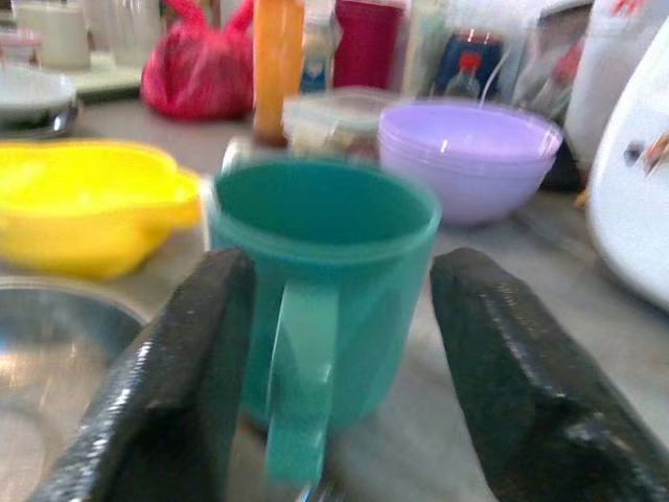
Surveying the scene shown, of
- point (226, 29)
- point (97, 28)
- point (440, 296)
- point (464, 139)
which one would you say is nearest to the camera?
point (440, 296)

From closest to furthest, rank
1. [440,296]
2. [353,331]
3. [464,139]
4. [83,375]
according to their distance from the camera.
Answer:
1. [440,296]
2. [353,331]
3. [83,375]
4. [464,139]

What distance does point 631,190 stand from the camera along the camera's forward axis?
256 mm

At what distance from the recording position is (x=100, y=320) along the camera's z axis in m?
0.176

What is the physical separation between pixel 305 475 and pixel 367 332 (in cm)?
4.8

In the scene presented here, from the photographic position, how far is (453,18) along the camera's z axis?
1.721 ft

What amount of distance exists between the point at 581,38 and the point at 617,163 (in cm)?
23.3

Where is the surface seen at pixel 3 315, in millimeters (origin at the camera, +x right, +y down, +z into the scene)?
(-139, 30, 176)

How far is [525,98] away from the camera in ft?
1.570

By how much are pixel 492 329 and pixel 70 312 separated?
174 millimetres

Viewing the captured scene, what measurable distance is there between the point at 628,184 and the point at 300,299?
24.5cm

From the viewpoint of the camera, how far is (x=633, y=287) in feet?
0.805

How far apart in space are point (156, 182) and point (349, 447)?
0.628 feet

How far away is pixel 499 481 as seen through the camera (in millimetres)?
68

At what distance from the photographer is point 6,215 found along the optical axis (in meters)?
0.188

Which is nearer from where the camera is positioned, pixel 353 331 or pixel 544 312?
pixel 544 312

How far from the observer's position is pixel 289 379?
0.328ft

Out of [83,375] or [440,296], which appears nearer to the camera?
[440,296]

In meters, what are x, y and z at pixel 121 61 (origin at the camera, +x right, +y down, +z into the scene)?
(-0.359, -0.306, 0.708)

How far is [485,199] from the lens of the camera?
298 millimetres

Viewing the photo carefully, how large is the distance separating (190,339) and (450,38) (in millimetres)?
557

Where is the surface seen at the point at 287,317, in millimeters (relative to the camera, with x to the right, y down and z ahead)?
(-12, 19, 107)

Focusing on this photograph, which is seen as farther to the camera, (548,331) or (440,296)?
(440,296)
